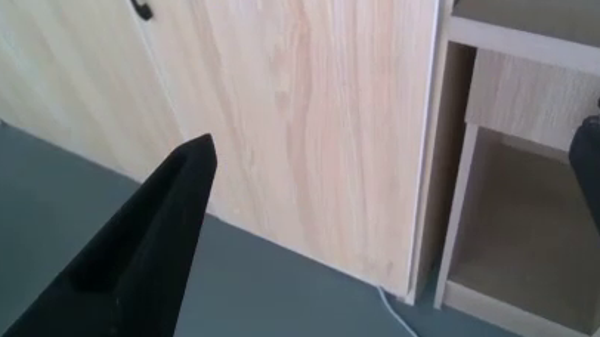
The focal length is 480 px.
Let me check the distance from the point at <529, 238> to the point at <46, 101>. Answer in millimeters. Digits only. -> 1014
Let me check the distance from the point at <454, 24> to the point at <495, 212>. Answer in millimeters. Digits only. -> 582
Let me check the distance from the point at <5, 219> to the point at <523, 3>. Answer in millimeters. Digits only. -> 1219
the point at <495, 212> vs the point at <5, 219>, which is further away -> point at <5, 219>
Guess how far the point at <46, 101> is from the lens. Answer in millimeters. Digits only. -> 1064
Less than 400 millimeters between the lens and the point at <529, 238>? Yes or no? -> no
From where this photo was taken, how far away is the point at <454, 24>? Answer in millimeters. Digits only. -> 445
